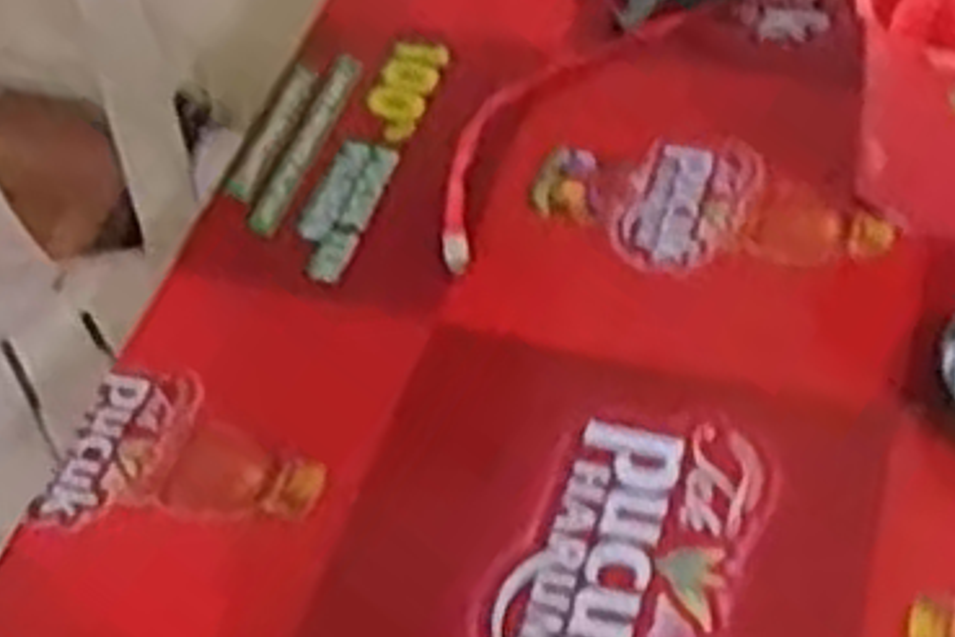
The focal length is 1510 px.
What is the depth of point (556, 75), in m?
0.87
